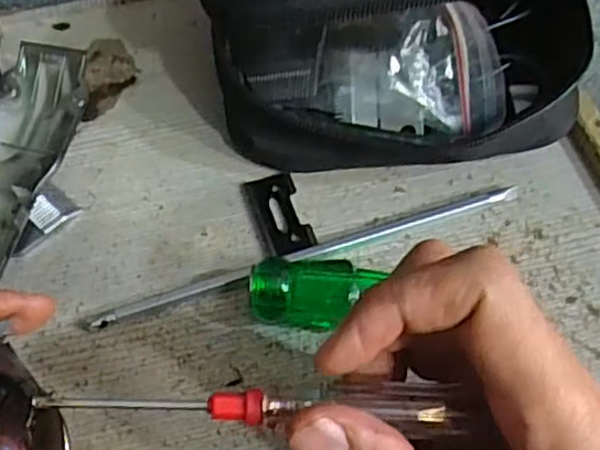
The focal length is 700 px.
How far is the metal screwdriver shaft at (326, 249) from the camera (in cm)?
29.7
